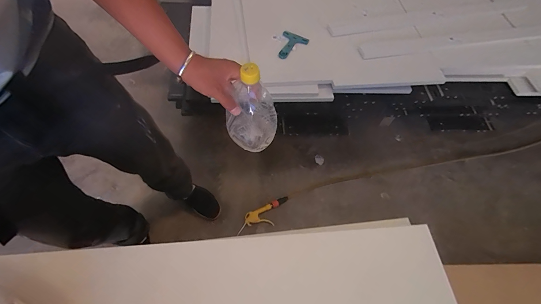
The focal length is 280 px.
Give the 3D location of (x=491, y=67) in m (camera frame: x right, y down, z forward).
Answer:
(0.834, -0.319, 1.050)

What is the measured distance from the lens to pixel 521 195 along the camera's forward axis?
1264 mm

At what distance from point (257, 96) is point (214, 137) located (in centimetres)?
88.6

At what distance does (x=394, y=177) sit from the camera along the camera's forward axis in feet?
4.247

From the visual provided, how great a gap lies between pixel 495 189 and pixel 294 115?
994 millimetres

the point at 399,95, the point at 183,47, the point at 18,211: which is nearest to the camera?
the point at 183,47

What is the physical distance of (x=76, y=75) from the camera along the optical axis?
52.5cm

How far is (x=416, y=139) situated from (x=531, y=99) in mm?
440

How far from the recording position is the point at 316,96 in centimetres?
93.9

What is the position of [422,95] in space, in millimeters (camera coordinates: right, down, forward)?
(577, -213, 1054)

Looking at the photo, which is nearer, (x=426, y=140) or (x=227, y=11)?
(x=227, y=11)

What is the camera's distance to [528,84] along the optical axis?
3.459 ft

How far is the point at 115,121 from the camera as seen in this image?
611 mm

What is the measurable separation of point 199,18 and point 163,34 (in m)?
0.851

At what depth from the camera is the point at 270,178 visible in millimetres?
1250

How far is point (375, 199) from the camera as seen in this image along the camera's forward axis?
1255 millimetres

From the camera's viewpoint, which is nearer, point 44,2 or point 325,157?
point 44,2

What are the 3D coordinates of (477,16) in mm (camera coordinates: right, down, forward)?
(879, -572, 1177)

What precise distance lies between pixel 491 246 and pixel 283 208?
33.53 inches

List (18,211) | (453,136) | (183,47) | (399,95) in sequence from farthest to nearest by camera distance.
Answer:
(453,136) → (399,95) → (18,211) → (183,47)

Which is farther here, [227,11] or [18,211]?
[227,11]

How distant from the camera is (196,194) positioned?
1.143 metres

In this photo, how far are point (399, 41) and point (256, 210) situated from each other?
851 mm
